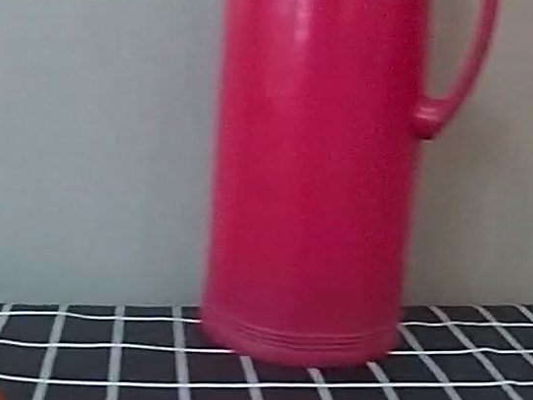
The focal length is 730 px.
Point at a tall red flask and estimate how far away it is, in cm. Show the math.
Location: (325, 109)
Edges: (224, 45), (480, 67)
Size in pixels = √((480 − 224)² + (67 − 45)²) = 257 px
Actual size ≈ 15.5 cm
Depth = focal length × actual size ÷ size in pixels = 730 × 15.5 ÷ 257 = 44.0 cm
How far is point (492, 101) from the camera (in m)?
0.540
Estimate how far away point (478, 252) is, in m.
0.574
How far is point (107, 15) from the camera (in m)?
0.487
